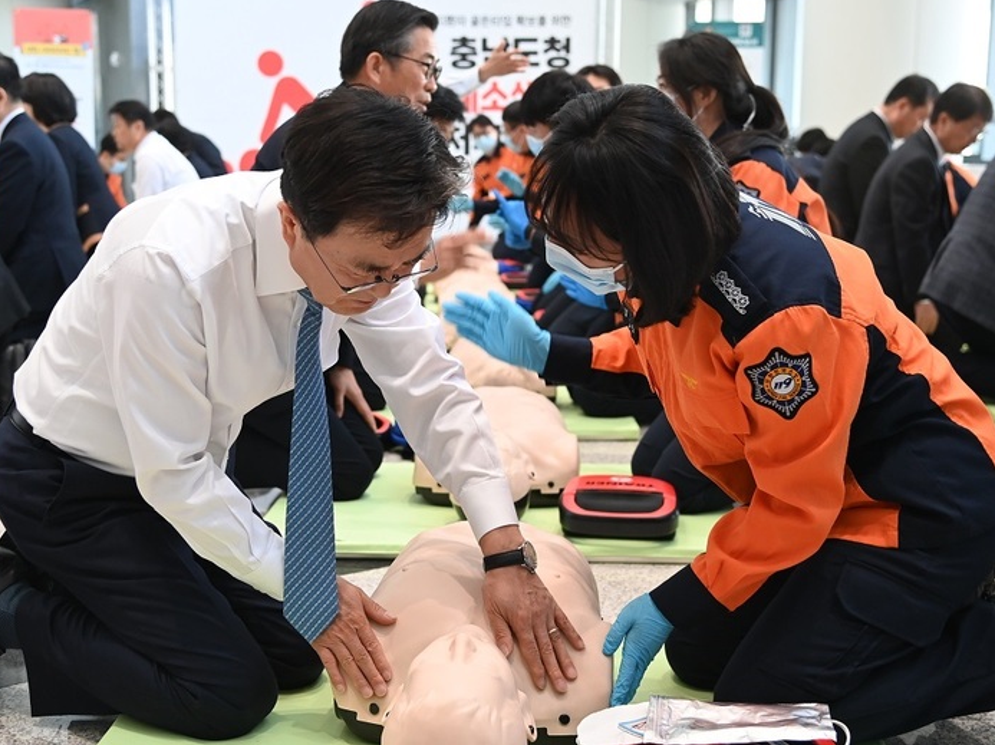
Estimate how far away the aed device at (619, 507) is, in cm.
282.0
